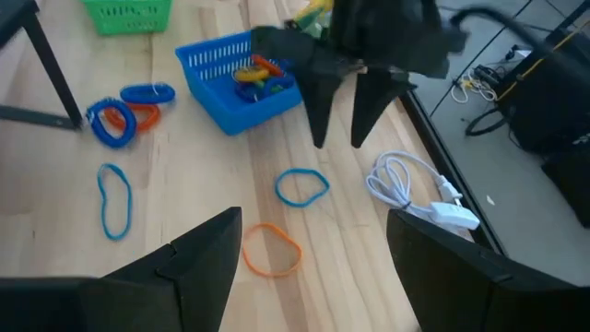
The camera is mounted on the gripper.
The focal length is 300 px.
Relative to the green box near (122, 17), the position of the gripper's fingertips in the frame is lower.
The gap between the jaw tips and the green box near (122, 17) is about 41.9 centimeters.
